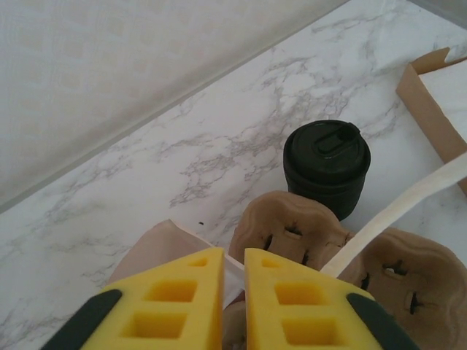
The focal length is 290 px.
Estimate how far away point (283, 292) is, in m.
0.070
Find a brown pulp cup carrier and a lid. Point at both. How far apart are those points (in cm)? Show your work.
Brown pulp cup carrier: at (416, 277), depth ≈ 28.4 cm
Lid: at (328, 147), depth ≈ 29.0 cm
Difference across the image ≈ 15.7 cm
Depth difference = 29.0 - 28.4 = 0.6 cm
Total distance = √(difference across the image² + depth difference²) = √(15.7² + 0.6²) = 15.7 cm
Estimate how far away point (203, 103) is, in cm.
50.0
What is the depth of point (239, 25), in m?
0.490
